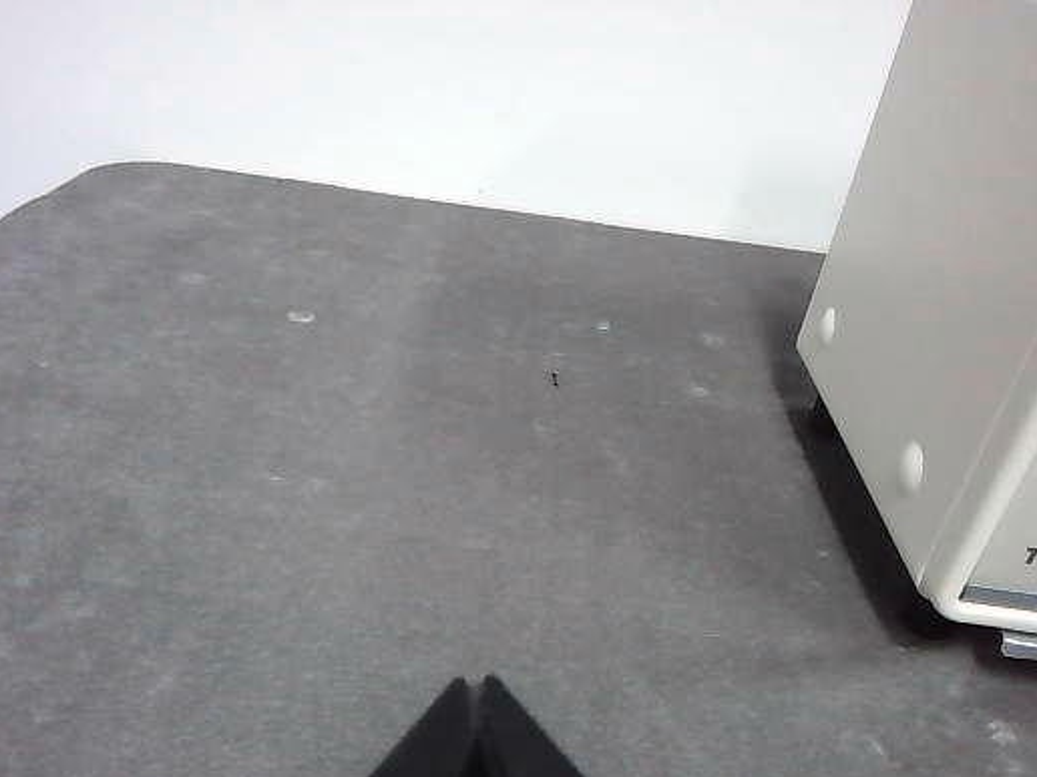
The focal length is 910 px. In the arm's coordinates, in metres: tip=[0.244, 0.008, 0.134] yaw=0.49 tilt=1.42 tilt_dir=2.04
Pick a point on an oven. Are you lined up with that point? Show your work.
Oven: at (995, 302)
Where the gripper would land if it went straight down: below the picture
Offset right in the picture: about 0.159 m
Offset up in the picture: about 0.181 m
Picture right, in the arm's axes = (cos(yaw), sin(yaw)) = (cos(0.49), sin(0.49)) = (0.882, 0.471)
Picture up, in the arm's axes = (-sin(yaw), cos(yaw)) = (-0.471, 0.882)
Move = offset right * picture right + offset up * picture up = 0.159 * (0.882, 0.471) + 0.181 * (-0.471, 0.882) = (0.055, 0.235) m
Target = tip + move = (0.244, 0.008) + (0.055, 0.235) = (0.299, 0.243) m
Distance to move = sqrt(0.055^2 + 0.235^2) = 0.241 m
Lined up (within 0.02 m)? 0.241 >= 0.02, so no
